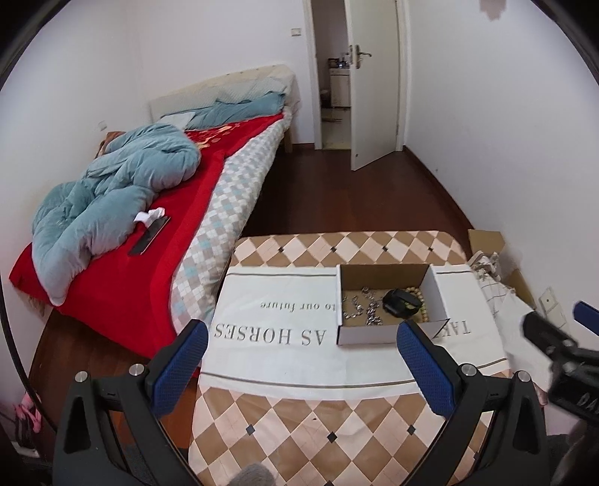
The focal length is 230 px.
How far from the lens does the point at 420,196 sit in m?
1.49

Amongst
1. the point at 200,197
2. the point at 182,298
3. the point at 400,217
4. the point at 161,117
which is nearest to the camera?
the point at 182,298

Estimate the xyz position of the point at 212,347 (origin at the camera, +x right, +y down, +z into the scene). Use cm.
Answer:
(-16.2, 17.0, 37.1)

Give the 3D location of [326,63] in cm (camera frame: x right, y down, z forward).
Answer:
(49.9, -385.1, 345.1)

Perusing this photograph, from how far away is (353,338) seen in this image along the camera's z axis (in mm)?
341

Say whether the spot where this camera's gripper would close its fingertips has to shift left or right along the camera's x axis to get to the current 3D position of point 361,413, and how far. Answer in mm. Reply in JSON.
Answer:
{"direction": "right", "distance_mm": 89}

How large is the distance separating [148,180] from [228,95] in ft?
5.39

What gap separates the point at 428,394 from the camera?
6.9cm

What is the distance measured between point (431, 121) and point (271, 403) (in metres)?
2.04

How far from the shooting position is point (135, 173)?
0.66m

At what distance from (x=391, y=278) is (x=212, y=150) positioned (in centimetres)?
109.4

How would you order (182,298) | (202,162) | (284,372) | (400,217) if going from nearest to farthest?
(284,372) < (182,298) < (202,162) < (400,217)

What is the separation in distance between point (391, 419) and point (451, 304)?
25.9 centimetres

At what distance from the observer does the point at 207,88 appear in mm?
1671

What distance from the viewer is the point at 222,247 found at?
1.908 ft

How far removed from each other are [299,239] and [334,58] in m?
4.88

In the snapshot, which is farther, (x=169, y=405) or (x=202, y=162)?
(x=202, y=162)

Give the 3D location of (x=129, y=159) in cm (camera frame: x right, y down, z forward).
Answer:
(-68.8, -38.0, 67.1)

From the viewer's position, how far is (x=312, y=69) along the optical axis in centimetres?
161.8

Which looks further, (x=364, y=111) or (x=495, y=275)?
(x=364, y=111)

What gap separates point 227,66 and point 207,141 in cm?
109.5

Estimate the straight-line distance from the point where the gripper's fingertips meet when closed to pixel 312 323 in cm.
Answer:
28.2

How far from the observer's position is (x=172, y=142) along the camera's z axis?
71.7 centimetres

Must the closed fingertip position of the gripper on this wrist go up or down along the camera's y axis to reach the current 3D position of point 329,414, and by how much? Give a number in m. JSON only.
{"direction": "down", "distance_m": 0.204}

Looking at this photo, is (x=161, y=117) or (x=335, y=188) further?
(x=161, y=117)

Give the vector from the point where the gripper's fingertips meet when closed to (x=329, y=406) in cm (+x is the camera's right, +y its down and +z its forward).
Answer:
(4.2, 19.5, 15.7)

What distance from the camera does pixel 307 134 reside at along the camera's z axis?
214.0 cm
